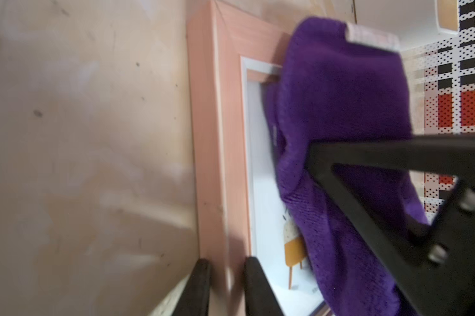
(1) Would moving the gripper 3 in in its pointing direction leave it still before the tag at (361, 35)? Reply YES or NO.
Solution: NO
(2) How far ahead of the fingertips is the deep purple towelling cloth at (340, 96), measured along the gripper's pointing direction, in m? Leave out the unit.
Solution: 0.040
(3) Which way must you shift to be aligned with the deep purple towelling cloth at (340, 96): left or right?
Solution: right
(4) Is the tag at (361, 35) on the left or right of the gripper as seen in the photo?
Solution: right
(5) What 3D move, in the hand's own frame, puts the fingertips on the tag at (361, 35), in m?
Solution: right by 0.066 / up by 0.087 / forward by 0.052
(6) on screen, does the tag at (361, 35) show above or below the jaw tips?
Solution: above
